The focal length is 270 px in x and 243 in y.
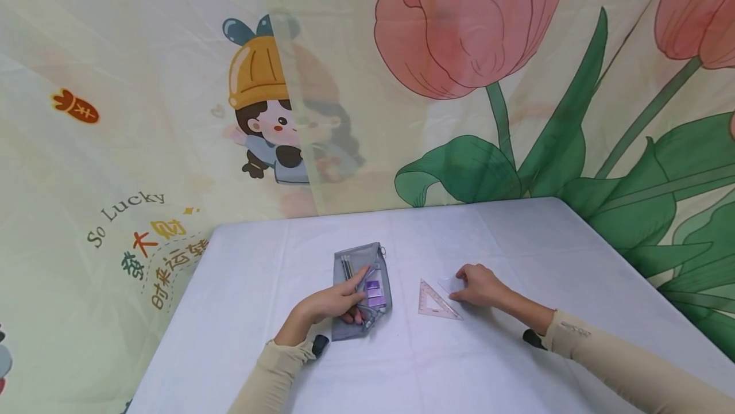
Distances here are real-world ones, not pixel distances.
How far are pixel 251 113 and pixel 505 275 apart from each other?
66.3 centimetres

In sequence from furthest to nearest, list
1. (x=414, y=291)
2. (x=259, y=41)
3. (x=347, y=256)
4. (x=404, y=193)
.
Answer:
(x=404, y=193), (x=347, y=256), (x=414, y=291), (x=259, y=41)

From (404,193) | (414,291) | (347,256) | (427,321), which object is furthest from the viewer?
(404,193)

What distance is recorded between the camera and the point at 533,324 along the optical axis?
0.42 m

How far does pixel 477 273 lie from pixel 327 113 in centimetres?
45.0

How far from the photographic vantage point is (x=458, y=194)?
74.0 centimetres

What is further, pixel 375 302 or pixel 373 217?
pixel 373 217

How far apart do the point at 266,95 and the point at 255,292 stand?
0.45 meters

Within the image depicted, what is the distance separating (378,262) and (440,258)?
0.508ft

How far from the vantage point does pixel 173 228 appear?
2.176ft

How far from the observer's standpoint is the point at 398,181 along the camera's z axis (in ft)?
2.25

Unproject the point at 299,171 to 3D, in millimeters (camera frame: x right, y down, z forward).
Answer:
(-162, -91, 632)

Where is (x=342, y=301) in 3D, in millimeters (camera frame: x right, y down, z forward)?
(-47, 180, 465)

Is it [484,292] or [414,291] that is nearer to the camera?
[484,292]

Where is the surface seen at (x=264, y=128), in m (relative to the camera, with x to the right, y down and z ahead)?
(-0.216, -0.181, 0.558)

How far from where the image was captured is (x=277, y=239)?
70.8 centimetres

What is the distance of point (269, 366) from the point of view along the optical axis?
1.262 feet

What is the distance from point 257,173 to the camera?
650mm

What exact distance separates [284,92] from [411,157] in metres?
0.30

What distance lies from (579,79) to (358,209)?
571 mm

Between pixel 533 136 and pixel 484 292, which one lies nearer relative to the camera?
pixel 484 292

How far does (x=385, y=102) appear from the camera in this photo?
0.51 meters

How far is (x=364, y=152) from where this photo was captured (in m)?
0.60
